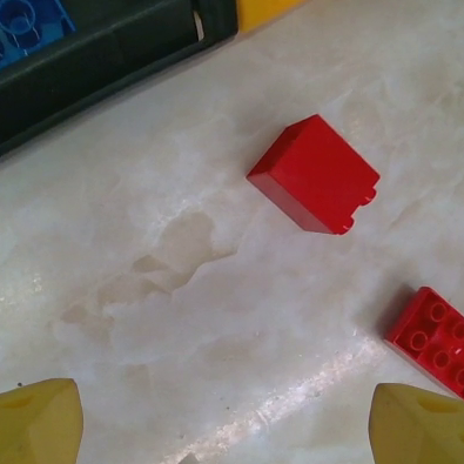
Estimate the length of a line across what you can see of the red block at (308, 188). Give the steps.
Real size: about 4.0 cm
Edge pixels: (286, 214), (348, 145)
Size in the image = sqrt((348 - 286)^2 + (214 - 145)^2) = 93 px
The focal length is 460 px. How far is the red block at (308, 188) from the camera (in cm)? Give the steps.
Distance from the camera = focal length * real size / size in the image = 460 * 4.0 / 93 = 19.8 cm
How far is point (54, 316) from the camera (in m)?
0.194
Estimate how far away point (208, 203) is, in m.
0.206
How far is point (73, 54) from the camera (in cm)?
14.9
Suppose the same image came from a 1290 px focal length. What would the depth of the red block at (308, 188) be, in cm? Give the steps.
Distance from the camera = focal length * real size / size in the image = 1290 * 4.0 / 93 = 55.5 cm
